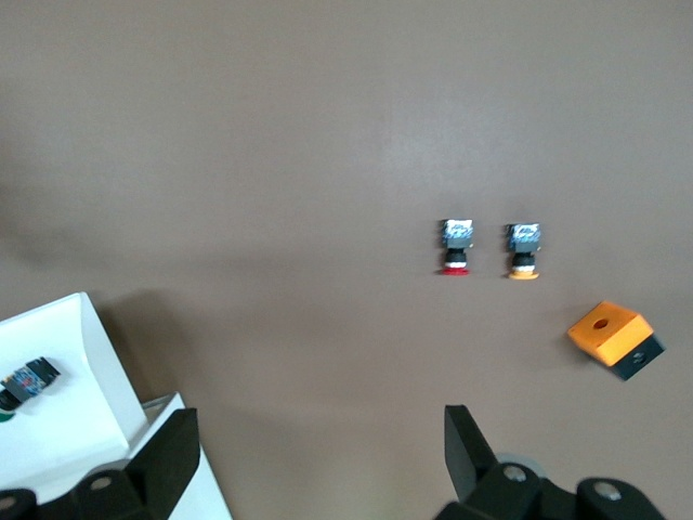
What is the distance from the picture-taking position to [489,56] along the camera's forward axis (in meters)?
0.558

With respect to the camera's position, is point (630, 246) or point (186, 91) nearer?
point (186, 91)

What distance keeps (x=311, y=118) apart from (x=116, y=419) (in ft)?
1.451

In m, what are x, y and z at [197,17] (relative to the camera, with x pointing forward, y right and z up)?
(0.541, -0.197, 0.318)

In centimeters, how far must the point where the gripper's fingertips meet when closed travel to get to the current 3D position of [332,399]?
48.8

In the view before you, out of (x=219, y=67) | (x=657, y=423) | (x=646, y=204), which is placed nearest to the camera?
(x=219, y=67)

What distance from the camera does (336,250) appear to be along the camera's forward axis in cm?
59.4

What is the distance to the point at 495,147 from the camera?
1.895 ft

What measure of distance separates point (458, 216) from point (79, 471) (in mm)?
598

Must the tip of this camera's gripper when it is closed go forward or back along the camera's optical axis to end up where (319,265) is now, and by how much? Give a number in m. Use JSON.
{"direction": "forward", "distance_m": 0.433}

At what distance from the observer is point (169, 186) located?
1.885ft

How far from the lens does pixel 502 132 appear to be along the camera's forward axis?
0.574 metres

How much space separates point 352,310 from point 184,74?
0.393m

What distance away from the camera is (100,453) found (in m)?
0.537

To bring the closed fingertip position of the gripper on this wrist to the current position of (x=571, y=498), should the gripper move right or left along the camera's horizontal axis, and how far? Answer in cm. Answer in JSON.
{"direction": "right", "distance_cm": 6.5}

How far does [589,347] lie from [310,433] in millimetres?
421

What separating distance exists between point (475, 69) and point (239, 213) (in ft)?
1.233

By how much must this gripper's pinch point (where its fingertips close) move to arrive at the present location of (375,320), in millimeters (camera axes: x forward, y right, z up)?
(448, 49, -25)

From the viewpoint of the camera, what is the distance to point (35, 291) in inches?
23.26

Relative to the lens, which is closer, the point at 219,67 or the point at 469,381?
the point at 219,67

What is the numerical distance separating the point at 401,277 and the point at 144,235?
366 millimetres

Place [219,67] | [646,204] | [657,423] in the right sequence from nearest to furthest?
[219,67] < [646,204] < [657,423]

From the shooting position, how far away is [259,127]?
565mm

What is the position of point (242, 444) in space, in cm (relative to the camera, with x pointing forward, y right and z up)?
(63.7, -16.3, -27.9)

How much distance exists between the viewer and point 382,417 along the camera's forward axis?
0.636 m

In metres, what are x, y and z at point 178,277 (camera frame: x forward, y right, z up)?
(0.594, -0.243, -0.023)

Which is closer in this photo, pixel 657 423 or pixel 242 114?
pixel 242 114
